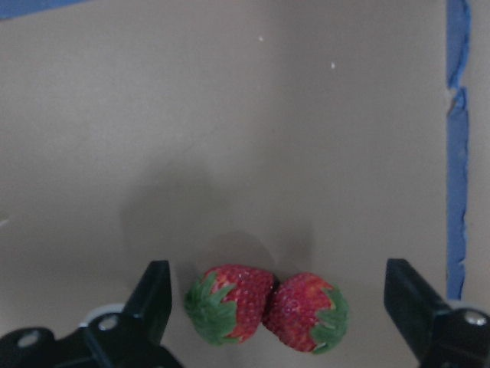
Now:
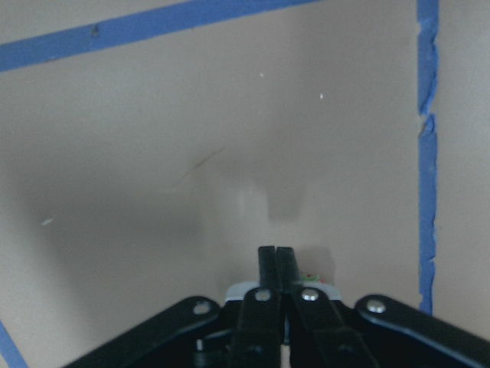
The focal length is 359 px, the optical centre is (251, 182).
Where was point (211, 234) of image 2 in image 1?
[203, 235]
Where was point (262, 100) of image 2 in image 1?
[262, 70]
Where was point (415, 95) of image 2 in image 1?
[443, 64]
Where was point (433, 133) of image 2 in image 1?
[464, 110]
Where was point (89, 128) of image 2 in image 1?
[51, 105]
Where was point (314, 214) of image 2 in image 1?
[324, 209]
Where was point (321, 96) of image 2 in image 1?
[333, 65]
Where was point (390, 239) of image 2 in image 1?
[414, 238]
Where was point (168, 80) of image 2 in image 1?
[146, 45]
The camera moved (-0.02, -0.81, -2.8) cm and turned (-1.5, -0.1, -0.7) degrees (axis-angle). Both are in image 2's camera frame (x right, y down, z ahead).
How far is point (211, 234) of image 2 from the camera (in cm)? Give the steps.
Same point in image 1: (203, 235)
Lens distortion: small
Corrected for the turn = (203, 235) rotated by (1.5, 0.1, 0.7) degrees = (203, 225)
Disparity in y = 225 - 234 = -9 px, too small to triangulate
Depth ~ 17.9 cm
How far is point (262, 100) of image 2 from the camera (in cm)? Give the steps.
Same point in image 1: (262, 70)
Lens distortion: small
Corrected for the turn = (262, 70) rotated by (1.5, 0.1, 0.7) degrees = (264, 60)
Disparity in y = 60 - 100 = -40 px
Pixels from centre = 60 - 182 = -122 px
Depth = (focal length * move down - pixels from centre * move ahead) / disparity = (359 * (-0.81) - (-122) * (-2.8)) / (-40) = (-290.79 - 341.6) / (-40) = -632.39 / (-40) = 15.8 cm
